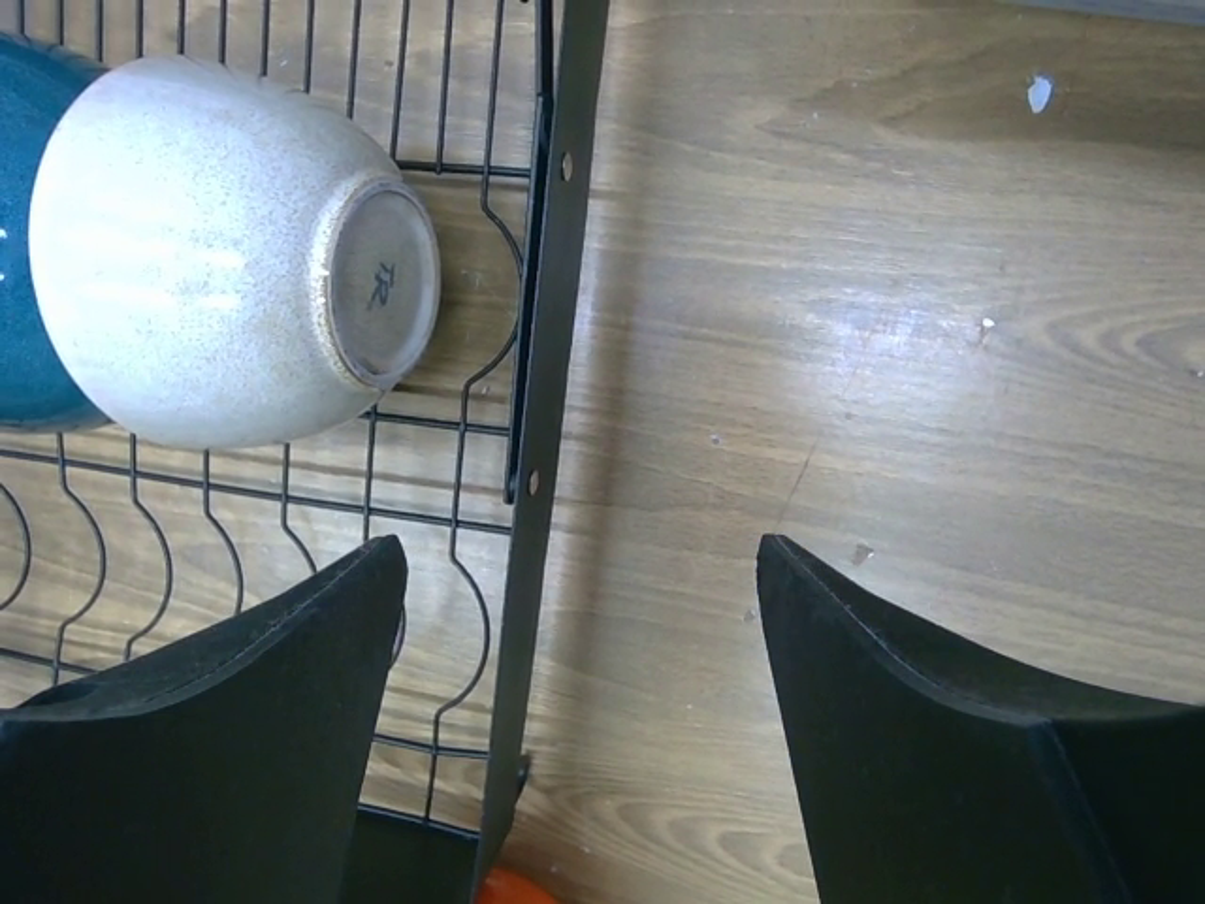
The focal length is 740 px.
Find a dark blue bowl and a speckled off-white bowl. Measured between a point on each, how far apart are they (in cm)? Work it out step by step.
Dark blue bowl: at (44, 76), depth ≈ 19.8 cm
Speckled off-white bowl: at (236, 258), depth ≈ 17.8 cm
Offset in the image plane ≈ 8.3 cm
Depth offset = 19.8 - 17.8 = 2.0 cm
Straight-line distance = sqrt(offset in the image plane^2 + depth offset^2) = sqrt(8.3^2 + 2.0^2) = 8.5 cm
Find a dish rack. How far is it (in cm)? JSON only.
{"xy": [475, 89], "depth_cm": 27.0}
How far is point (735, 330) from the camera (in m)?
0.265
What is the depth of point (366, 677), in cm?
12.5
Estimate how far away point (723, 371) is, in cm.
26.8
